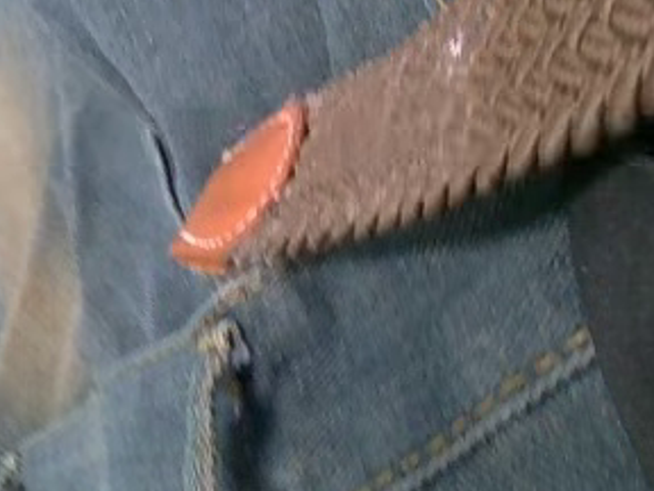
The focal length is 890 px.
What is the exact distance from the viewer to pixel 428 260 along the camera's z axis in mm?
113

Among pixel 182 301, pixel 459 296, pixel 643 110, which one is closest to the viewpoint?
pixel 643 110

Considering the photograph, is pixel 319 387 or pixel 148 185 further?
pixel 148 185

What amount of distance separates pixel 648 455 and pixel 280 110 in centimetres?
7.1

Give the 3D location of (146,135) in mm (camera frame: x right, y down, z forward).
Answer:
(-37, -23, 179)

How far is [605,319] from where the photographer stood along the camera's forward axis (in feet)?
0.312

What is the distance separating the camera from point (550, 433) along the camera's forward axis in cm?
10.1

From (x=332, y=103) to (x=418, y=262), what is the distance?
0.024 m

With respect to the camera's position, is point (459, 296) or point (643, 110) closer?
point (643, 110)

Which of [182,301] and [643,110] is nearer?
[643,110]

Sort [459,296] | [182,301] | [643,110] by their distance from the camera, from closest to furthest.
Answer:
[643,110], [459,296], [182,301]

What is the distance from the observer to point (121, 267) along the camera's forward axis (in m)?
0.197

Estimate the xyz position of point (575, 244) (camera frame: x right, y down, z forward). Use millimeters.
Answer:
(27, 0, 99)

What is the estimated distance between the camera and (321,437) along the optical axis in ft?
0.416

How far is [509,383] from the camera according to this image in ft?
0.350

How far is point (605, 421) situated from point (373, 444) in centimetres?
3.3

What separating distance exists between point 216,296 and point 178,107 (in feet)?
0.124

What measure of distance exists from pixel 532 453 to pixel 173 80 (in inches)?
3.70

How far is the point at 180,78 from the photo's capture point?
0.525 ft

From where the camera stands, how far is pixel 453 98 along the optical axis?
3.86 inches

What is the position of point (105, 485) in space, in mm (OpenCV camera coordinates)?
(-49, 53, 197)

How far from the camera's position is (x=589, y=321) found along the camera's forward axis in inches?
3.92

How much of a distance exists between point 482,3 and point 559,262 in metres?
0.030
